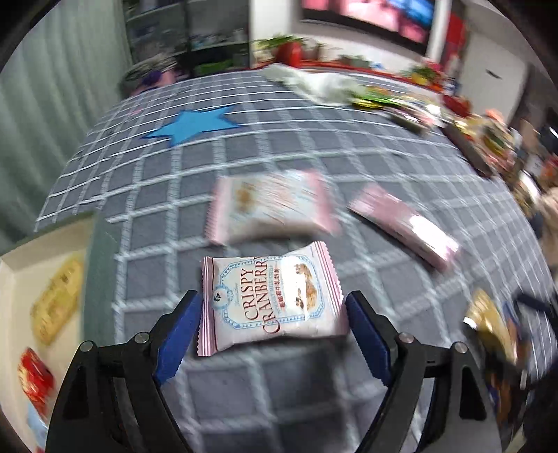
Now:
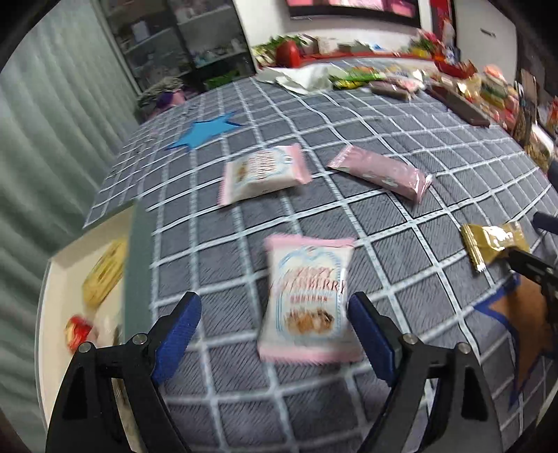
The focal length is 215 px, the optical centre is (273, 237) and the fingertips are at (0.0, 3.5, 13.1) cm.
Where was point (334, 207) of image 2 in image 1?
[361, 271]
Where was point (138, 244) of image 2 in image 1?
[98, 273]
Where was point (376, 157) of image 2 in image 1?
[407, 210]
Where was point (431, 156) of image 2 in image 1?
[453, 216]
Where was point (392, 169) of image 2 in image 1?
[423, 229]
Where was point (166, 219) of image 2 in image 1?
[134, 242]
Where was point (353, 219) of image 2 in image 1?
[380, 288]
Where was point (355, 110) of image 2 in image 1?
[373, 137]
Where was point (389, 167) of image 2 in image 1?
[420, 226]
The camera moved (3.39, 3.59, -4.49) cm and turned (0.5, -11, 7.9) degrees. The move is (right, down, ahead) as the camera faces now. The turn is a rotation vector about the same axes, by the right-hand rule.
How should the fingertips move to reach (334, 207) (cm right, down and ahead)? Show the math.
Match in image 1: (361, 271)
Lens distortion: small
Without the rotation = (361, 271) rotated by (-0.5, 11, -7.9) degrees = (419, 260)
Disparity in x = 419 − 334 = 85 px
Pixels from centre = 419 − 273 = 146 px
Depth = (focal length × move right − pixels from centre × move ahead) ÷ disparity = (215 × 3.39 − 146 × (-4.49)) ÷ 85 = (728.85 − (-655.54)) ÷ 85 = 1384.39 ÷ 85 = 16.3 cm
Right of the camera ≈ 4.8 cm
Down from the camera ≈ -2.3 cm
From the fingertips = (right, down, depth) − fingertips = (4.8, -2.3, 16.3) − (0.0, 3.5, 13.1) = (4.8, -5.8, 3.2) cm
Would the fingertips close on that exact spot? no
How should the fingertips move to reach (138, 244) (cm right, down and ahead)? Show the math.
Match in image 1: (98, 273)
Lens distortion: too large to triangulate
Depth ≈ 16.0 cm
Right of the camera ≈ -11.7 cm
Down from the camera ≈ 0.6 cm
From the fingertips = (right, down, depth) − fingertips = (-11.7, 0.6, 16.0) − (0.0, 3.5, 13.1) = (-11.7, -2.9, 2.9) cm
Would the fingertips close on that exact spot? no
